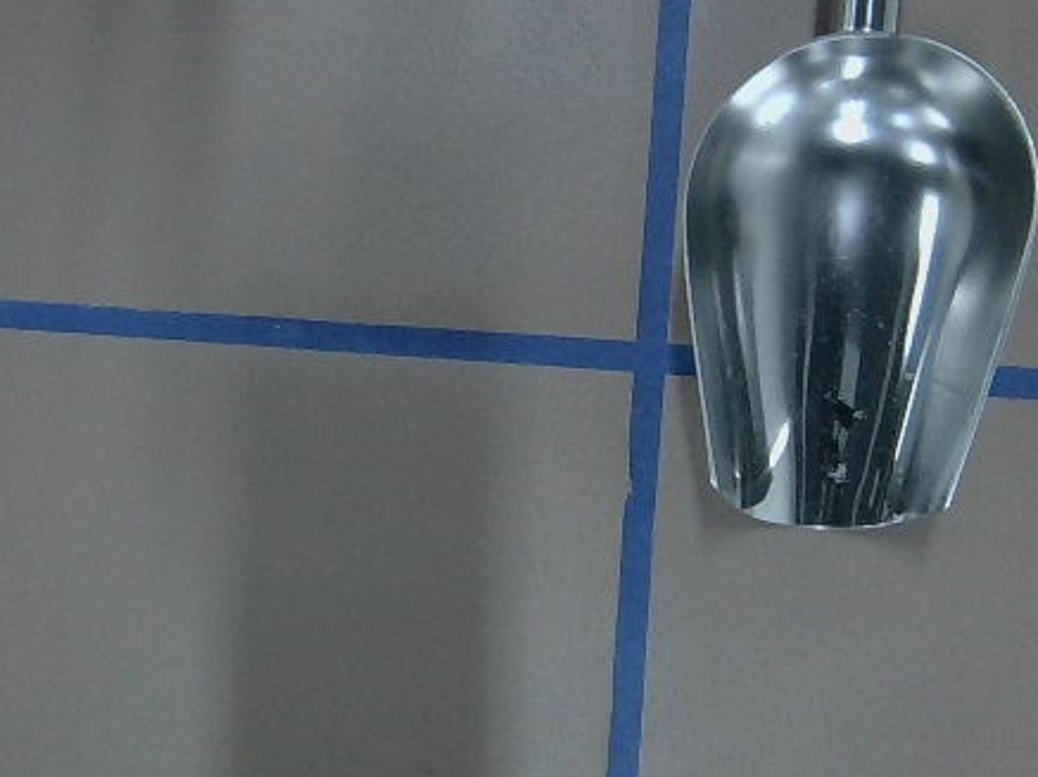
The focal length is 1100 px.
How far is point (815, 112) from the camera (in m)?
0.306
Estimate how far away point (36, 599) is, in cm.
36.8
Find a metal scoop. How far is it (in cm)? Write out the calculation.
Pixel: (861, 219)
Edges: (701, 142), (1029, 142)
Apparent size = 1029 - 701 = 328 px
Actual size ≈ 8.7 cm
Distance = focal length × actual size / apparent size = 1100 × 8.7 / 328 = 29.2 cm
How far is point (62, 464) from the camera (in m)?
0.370
